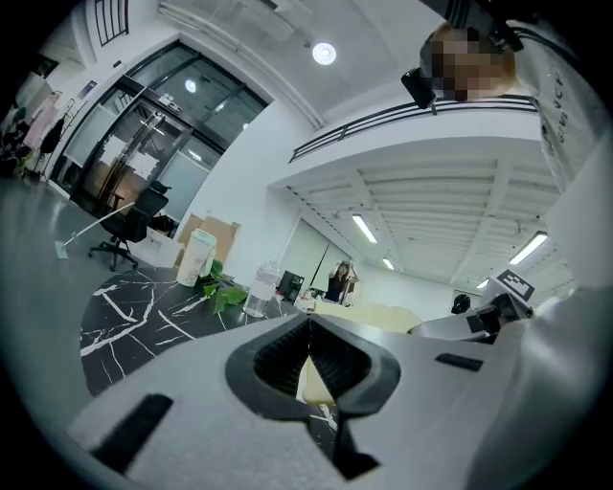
> Camera distance of the surface at (377, 186) in feet? Number only.
7.3
> From where this photo was taken, how far away is the surface at (341, 209) in feet? Number only.
11.4
> Estimate the true distance between the surface at (412, 144) and the surface at (341, 209). Measure in feet. Number only.
7.9
> how far apart the surface at (283, 244) and the surface at (182, 285)
Measure in feet. Number only.
11.0
> If you stretched a string from the surface at (421, 250) straight to the surface at (377, 186), how long would it be in feet? Number only.
8.3
